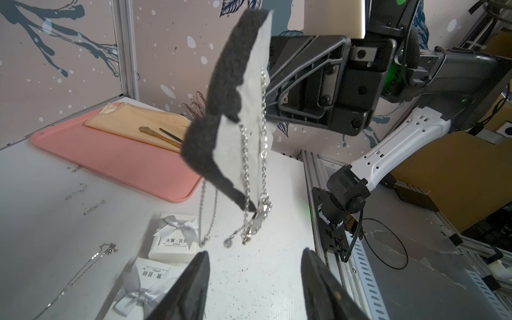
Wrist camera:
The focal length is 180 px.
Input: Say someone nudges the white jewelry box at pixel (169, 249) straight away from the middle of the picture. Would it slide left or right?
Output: left
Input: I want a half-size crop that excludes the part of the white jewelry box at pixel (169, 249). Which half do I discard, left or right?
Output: left
